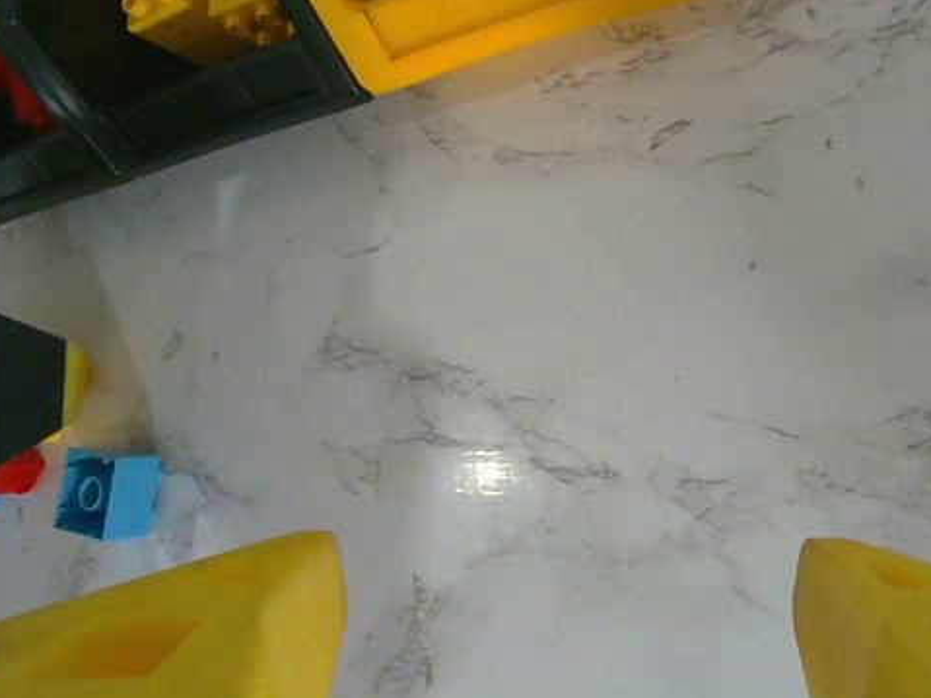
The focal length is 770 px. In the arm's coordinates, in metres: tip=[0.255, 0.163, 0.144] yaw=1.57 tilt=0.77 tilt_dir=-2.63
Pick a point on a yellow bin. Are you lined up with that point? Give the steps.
Yellow bin: pixel (413, 10)
Going straight down, the gripper lands at: (779, 509)
Error right in the picture ≈ -0.093 m
Error up in the picture ≈ 0.148 m
Picture right, in the arm's axes = (cos(yaw), sin(yaw)) = (cos(1.57), sin(1.57)) = (0.001, 1.000)
Picture up, in the arm's axes = (-sin(yaw), cos(yaw)) = (-1.000, 0.001)
Move = error right × picture right + error up × picture up = -0.093 × (0.001, 1.000) + 0.148 × (-1.000, 0.001) = (-0.148, -0.093) m
Goal = tip + move = (0.255, 0.163) + (-0.148, -0.093) = (0.107, 0.070) m
Length of the move = √((-0.148)² + (-0.093)²) = 0.175 m
Lined up (within 0.02 m)? 0.175 ≥ 0.02, so no
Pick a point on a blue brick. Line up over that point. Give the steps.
Blue brick: pixel (105, 502)
Going straight down, the gripper lands at: (779, 509)
Error right in the picture ≈ -0.252 m
Error up in the picture ≈ -0.005 m
Picture right, in the arm's axes = (cos(yaw), sin(yaw)) = (cos(1.57), sin(1.57)) = (0.001, 1.000)
Picture up, in the arm's axes = (-sin(yaw), cos(yaw)) = (-1.000, 0.001)
Move = error right × picture right + error up × picture up = -0.252 × (0.001, 1.000) + (-0.005) × (-1.000, 0.001) = (0.005, -0.252) m
Goal = tip + move = (0.255, 0.163) + (0.005, -0.252) = (0.260, -0.089) m
Length of the move = √(0.005² + (-0.252)²) = 0.252 m
Lined up before the move (within 0.02 m)? 0.252 ≥ 0.02, so no
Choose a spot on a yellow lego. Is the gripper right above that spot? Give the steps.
Yellow lego: pixel (166, 0)
Going straight down, the gripper lands at: (779, 509)
Error right in the picture ≈ -0.210 m
Error up in the picture ≈ 0.183 m
Picture right, in the arm's axes = (cos(yaw), sin(yaw)) = (cos(1.57), sin(1.57)) = (0.001, 1.000)
Picture up, in the arm's axes = (-sin(yaw), cos(yaw)) = (-1.000, 0.001)
Move = error right × picture right + error up × picture up = -0.210 × (0.001, 1.000) + 0.183 × (-1.000, 0.001) = (-0.183, -0.210) m
Goal = tip + move = (0.255, 0.163) + (-0.183, -0.210) = (0.072, -0.047) m
Length of the move = √((-0.183)² + (-0.210)²) = 0.279 m
Lined up (within 0.02 m)? 0.279 ≥ 0.02, so no
